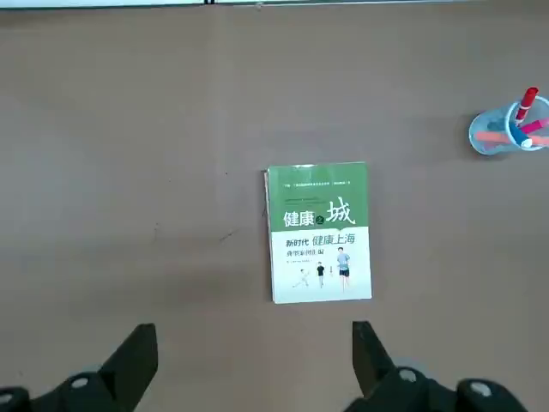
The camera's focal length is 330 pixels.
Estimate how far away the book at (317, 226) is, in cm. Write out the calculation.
Real span ≈ 23.5 cm
Endpoints: (315, 165), (321, 300)
Span in the image = √((321 − 315)² + (300 − 165)²) = 135 px
Depth = focal length × real span / span in the image = 330 × 23.5 / 135 = 57.4 cm
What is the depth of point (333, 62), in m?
0.614
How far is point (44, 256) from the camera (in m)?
0.594
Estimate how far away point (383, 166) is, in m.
0.625
